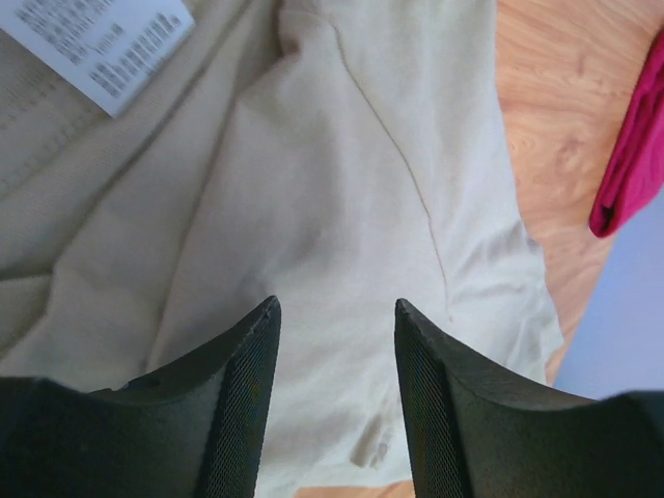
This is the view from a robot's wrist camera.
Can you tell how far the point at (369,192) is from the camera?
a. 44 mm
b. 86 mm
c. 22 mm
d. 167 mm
d.
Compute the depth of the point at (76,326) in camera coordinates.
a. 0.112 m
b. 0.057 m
a.
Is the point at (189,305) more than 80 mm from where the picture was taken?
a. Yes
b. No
a.
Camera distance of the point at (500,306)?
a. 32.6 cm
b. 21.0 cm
a.
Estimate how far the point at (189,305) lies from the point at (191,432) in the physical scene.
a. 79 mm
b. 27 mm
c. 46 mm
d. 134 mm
a.
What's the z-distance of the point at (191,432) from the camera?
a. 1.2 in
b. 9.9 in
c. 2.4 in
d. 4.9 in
c.
